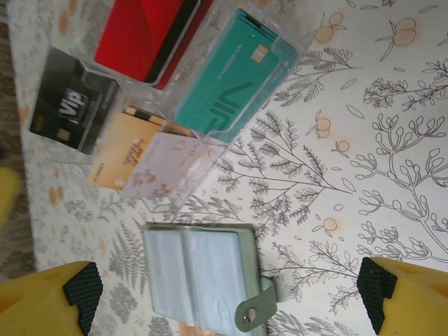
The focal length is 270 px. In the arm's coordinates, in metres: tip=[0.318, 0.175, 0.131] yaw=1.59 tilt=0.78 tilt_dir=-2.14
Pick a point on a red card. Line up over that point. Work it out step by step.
Red card: pixel (143, 35)
Spot straight below the gripper: (339, 213)
Error right in the picture ≈ -0.101 m
Error up in the picture ≈ 0.123 m
Picture right, in the arm's axes = (cos(yaw), sin(yaw)) = (cos(1.59), sin(1.59)) = (-0.019, 1.000)
Picture up, in the arm's axes = (-sin(yaw), cos(yaw)) = (-1.000, -0.019)
Move = error right × picture right + error up × picture up = -0.101 × (-0.019, 1.000) + 0.123 × (-1.000, -0.019) = (-0.121, -0.103) m
Goal = tip + move = (0.318, 0.175) + (-0.121, -0.103) = (0.197, 0.072) m
Distance to move = √((-0.121)² + (-0.103)²) = 0.159 m
Already lined up (within 0.02 m)? 0.159 ≥ 0.02, so no
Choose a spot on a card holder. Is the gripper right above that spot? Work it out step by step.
Card holder: pixel (203, 276)
Spot straight below the gripper: (339, 213)
Error right in the picture ≈ -0.123 m
Error up in the picture ≈ -0.074 m
Picture right, in the arm's axes = (cos(yaw), sin(yaw)) = (cos(1.59), sin(1.59)) = (-0.019, 1.000)
Picture up, in the arm's axes = (-sin(yaw), cos(yaw)) = (-1.000, -0.019)
Move = error right × picture right + error up × picture up = -0.123 × (-0.019, 1.000) + (-0.074) × (-1.000, -0.019) = (0.076, -0.122) m
Goal = tip + move = (0.318, 0.175) + (0.076, -0.122) = (0.394, 0.053) m
Distance to move = √(0.076² + (-0.122)²) = 0.144 m
Lined up (within 0.02 m)? 0.144 ≥ 0.02, so no
